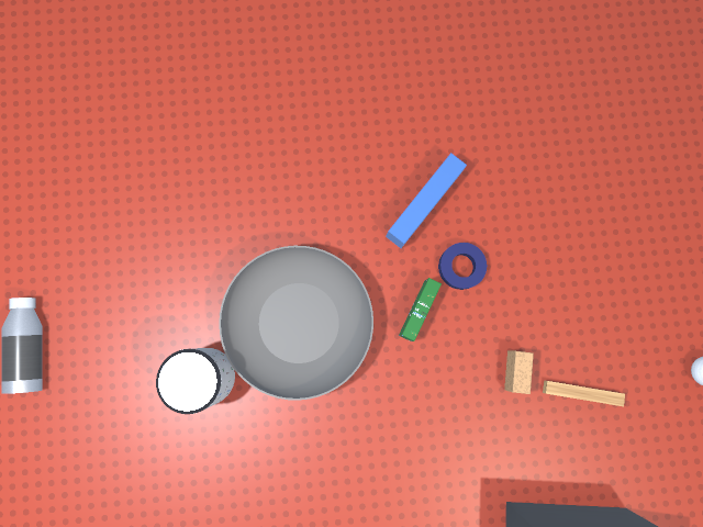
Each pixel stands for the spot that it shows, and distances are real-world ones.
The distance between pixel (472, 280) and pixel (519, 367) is 12.5 cm.
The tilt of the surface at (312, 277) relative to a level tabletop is 31 deg.
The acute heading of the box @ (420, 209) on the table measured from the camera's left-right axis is 51 deg.
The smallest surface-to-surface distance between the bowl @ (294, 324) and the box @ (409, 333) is 3.8 cm.
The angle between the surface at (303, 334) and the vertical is 90 deg.
